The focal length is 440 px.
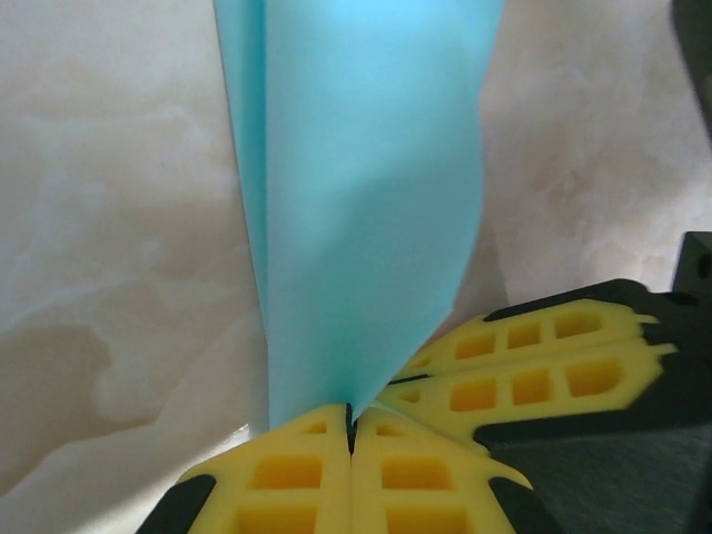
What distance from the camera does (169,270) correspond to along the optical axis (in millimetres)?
87

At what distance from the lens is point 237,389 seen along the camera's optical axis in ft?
0.32

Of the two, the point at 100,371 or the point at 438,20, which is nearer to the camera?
the point at 100,371

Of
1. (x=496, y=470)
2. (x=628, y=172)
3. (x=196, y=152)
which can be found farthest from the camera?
(x=628, y=172)

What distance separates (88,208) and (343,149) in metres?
0.05

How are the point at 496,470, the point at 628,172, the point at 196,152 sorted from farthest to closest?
the point at 628,172, the point at 196,152, the point at 496,470

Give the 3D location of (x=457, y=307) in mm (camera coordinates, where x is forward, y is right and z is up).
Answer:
(129, 32, -11)

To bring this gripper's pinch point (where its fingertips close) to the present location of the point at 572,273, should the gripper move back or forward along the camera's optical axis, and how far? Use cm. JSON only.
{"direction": "forward", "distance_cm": 6.1}

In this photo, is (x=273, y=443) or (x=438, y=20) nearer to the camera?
(x=273, y=443)

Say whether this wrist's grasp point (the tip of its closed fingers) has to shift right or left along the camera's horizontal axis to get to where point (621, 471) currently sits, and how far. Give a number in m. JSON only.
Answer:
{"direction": "right", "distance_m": 0.043}

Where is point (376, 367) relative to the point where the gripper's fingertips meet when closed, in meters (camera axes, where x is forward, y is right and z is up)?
(-0.006, 0.005, 0.015)

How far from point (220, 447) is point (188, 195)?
0.06 meters

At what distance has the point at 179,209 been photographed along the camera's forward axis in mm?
86

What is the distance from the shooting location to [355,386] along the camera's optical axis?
89 millimetres

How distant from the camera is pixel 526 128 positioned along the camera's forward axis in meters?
0.13

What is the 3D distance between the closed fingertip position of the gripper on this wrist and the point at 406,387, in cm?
1.8

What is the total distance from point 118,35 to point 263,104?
1.08 inches

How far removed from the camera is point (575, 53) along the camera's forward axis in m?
0.14

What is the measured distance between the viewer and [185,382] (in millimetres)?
92

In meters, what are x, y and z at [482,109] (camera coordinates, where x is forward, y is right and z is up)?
(0.121, 0.037, 0.045)

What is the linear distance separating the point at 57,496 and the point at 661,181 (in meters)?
0.22

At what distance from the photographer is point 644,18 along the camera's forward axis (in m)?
0.15

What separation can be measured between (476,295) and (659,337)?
0.05 metres

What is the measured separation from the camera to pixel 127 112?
0.08m

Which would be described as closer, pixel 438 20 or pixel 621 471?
pixel 621 471

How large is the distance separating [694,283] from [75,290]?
14.3 cm

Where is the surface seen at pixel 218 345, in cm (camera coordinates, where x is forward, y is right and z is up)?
(9.4, -2.8, -1.6)
